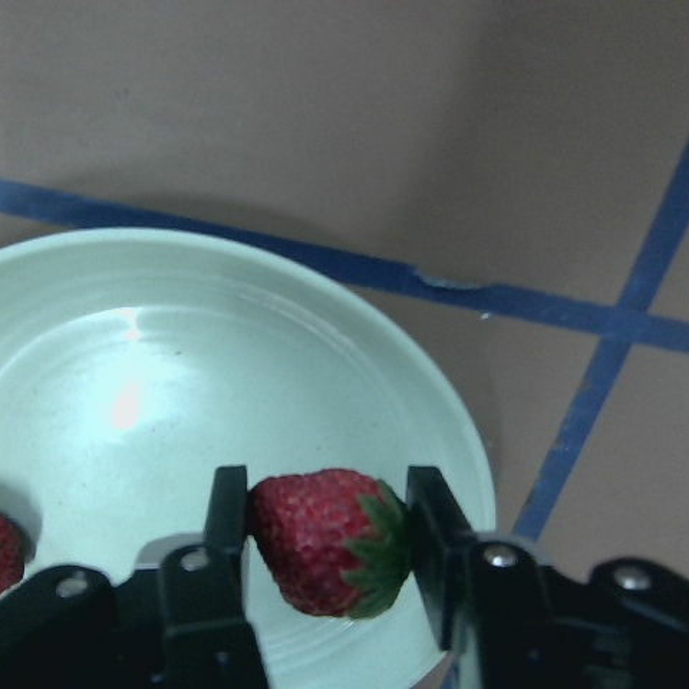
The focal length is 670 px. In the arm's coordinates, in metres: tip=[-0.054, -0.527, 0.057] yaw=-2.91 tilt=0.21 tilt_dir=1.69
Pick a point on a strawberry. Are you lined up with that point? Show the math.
Strawberry: at (329, 543)
Where the gripper would land: (329, 505)
Offset right in the image ≈ -0.001 m
Offset up in the image ≈ 0.009 m (measured parallel to the ground, though from here the point appears below the landing spot)
Image right, in the arm's axes = (cos(yaw), sin(yaw)) = (cos(-2.91), sin(-2.91)) = (-0.973, -0.230)
Image up, in the arm's axes = (-sin(yaw), cos(yaw)) = (0.230, -0.973)
Move = offset right × image right + offset up × image up = -0.001 × (-0.973, -0.230) + 0.009 × (0.230, -0.973) = (0.003, -0.009) m
Goal = tip + move = (-0.054, -0.527) + (0.003, -0.009) = (-0.051, -0.536) m
Length of the move = √(0.003² + (-0.009)²) = 0.009 m
Lined up (within 0.02 m)? 0.009 < 0.02, so yes
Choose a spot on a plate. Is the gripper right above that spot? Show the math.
Plate: at (170, 418)
Where the gripper would land: (329, 505)
Offset right in the image ≈ -0.048 m
Offset up in the image ≈ -0.005 m (measured parallel to the ground, though from here the point appears above the landing spot)
Image right, in the arm's axes = (cos(yaw), sin(yaw)) = (cos(-2.91), sin(-2.91)) = (-0.973, -0.230)
Image up, in the arm's axes = (-sin(yaw), cos(yaw)) = (0.230, -0.973)
Move = offset right × image right + offset up × image up = -0.048 × (-0.973, -0.230) + (-0.005) × (0.230, -0.973) = (0.046, 0.016) m
Goal = tip + move = (-0.054, -0.527) + (0.046, 0.016) = (-0.008, -0.511) m
Length of the move = √(0.046² + 0.016²) = 0.049 m
Lined up (within 0.02 m)? 0.049 ≥ 0.02, so no
